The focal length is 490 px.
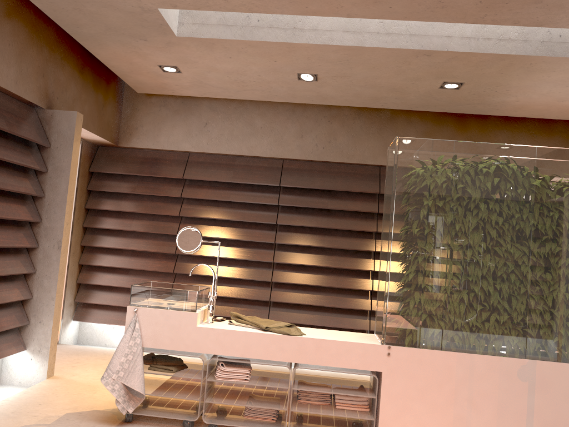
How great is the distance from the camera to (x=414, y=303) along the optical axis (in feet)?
9.18

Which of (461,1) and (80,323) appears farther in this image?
(80,323)

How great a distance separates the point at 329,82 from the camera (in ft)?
13.4

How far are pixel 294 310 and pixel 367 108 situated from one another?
214 centimetres

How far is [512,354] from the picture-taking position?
2.74 m

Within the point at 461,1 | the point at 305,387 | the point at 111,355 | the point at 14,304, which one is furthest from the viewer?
the point at 111,355

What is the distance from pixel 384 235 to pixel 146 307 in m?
1.50

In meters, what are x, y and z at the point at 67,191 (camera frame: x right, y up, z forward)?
(-1.63, 0.16, 3.70)

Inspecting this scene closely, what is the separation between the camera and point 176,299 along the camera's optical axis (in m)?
2.91

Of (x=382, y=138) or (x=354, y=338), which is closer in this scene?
(x=354, y=338)

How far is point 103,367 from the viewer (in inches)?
159

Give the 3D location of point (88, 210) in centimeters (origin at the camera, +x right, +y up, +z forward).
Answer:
(-203, 3, 511)

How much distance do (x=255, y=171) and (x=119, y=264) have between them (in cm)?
166

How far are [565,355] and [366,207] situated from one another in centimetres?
238

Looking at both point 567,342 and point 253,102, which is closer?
point 567,342

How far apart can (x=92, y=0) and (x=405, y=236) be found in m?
2.35

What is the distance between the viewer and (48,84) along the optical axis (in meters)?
3.77

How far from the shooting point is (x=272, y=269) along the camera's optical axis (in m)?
4.88

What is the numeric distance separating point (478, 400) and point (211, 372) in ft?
5.05

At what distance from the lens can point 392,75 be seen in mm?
3818

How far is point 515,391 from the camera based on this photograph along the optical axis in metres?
2.73

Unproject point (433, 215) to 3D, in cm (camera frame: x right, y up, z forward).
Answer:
(86, -1, 283)

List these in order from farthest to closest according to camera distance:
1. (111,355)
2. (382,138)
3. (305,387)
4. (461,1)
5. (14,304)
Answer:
(382,138), (111,355), (14,304), (305,387), (461,1)
